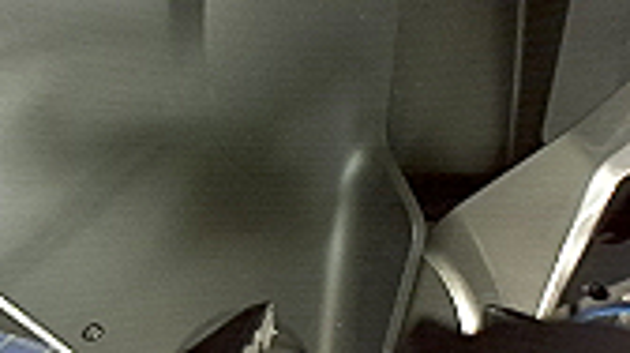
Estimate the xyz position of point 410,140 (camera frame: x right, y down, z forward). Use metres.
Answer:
(0.086, -0.039, 0.287)

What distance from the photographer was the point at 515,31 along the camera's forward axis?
31.5 centimetres

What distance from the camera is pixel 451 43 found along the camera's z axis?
284mm

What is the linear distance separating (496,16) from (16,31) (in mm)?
345

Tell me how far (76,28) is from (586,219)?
24.6 centimetres

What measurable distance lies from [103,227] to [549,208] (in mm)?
222

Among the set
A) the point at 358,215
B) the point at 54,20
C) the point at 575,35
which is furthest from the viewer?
the point at 575,35

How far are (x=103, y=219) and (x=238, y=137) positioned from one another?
7.8 centimetres

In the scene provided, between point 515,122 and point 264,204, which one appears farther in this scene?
point 515,122

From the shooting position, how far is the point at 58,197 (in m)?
0.153

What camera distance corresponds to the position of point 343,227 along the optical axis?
0.723 ft

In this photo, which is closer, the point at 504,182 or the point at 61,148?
the point at 61,148

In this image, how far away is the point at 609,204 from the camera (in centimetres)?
15.8

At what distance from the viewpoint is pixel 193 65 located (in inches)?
6.58

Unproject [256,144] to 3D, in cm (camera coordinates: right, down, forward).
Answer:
(-3.0, -2.3, 19.0)

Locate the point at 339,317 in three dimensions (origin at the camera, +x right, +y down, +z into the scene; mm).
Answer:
(20, 92, 236)

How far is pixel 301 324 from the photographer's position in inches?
9.09

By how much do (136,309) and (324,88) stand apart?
16.2 cm

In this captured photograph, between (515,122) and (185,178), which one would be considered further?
(515,122)

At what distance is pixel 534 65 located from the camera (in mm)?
313

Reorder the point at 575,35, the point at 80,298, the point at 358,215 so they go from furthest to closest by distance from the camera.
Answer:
the point at 575,35 > the point at 358,215 > the point at 80,298

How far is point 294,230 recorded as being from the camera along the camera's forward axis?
211mm

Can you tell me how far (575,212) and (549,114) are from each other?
19.4cm
